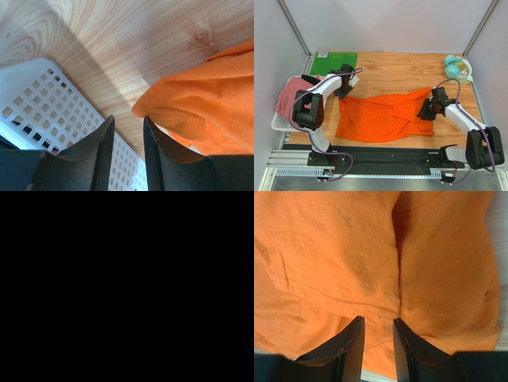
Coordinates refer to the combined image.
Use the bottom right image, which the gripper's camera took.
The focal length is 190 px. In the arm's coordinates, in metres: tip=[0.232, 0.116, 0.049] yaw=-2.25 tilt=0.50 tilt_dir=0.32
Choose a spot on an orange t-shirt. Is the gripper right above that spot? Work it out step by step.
Orange t-shirt: pixel (337, 258)
Spot straight below the gripper: (387, 305)
Offset right in the image ≈ -0.038 m
Offset up in the image ≈ 0.040 m
Image right, in the arm's axes = (cos(yaw), sin(yaw)) = (cos(-2.25), sin(-2.25)) = (-0.628, -0.778)
Image up, in the arm's axes = (-sin(yaw), cos(yaw)) = (0.778, -0.628)
Move = offset right × image right + offset up × image up = -0.038 × (-0.628, -0.778) + 0.040 × (0.778, -0.628) = (0.055, 0.004) m
New position = tip + move = (0.232, 0.116) + (0.055, 0.004) = (0.287, 0.120) m
Distance to move = √(0.055² + 0.004²) = 0.055 m
Lined up (within 0.02 m)? 0.055 ≥ 0.02, so no
